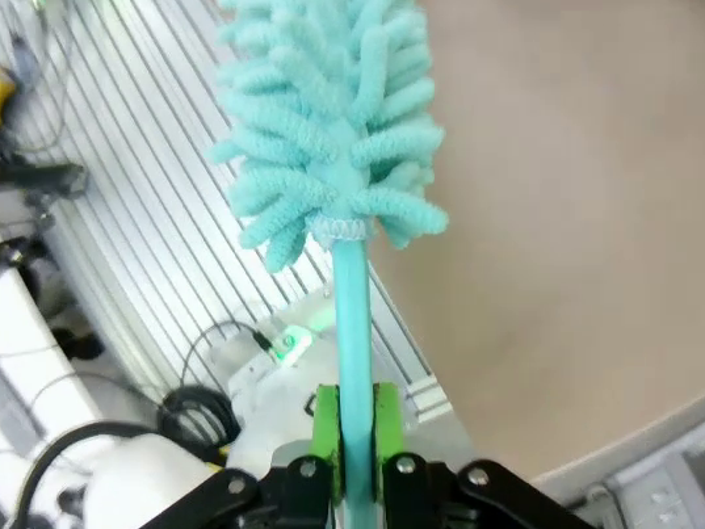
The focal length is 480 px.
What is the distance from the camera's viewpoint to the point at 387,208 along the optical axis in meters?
0.115

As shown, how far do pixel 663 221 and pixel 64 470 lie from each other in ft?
3.182

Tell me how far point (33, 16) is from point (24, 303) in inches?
18.85

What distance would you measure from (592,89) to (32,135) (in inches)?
31.90

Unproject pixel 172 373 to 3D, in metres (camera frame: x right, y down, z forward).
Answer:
(-0.287, 0.174, 0.706)

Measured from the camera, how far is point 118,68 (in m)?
0.595

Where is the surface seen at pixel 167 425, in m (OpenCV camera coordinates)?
(-0.308, 0.270, 0.718)

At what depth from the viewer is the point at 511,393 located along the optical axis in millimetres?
462

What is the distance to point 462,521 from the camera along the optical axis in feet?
0.317

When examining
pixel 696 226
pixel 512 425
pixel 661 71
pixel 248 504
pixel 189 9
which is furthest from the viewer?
pixel 189 9

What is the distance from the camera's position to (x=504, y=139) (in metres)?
0.402

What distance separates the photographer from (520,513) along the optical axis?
86mm

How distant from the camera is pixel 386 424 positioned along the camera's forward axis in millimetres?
121

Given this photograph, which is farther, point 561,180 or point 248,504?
point 561,180

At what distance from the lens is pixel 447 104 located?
1.324 ft

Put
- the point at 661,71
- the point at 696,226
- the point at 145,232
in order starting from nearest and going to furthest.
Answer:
1. the point at 661,71
2. the point at 696,226
3. the point at 145,232

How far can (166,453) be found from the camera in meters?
0.343

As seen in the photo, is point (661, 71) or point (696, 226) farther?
point (696, 226)

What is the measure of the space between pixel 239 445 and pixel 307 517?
1.286 ft

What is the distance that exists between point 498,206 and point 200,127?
403 millimetres

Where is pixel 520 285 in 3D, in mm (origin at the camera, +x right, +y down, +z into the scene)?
(161, 20, 434)

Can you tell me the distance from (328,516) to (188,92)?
61.4cm

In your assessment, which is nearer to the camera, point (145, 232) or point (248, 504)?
point (248, 504)
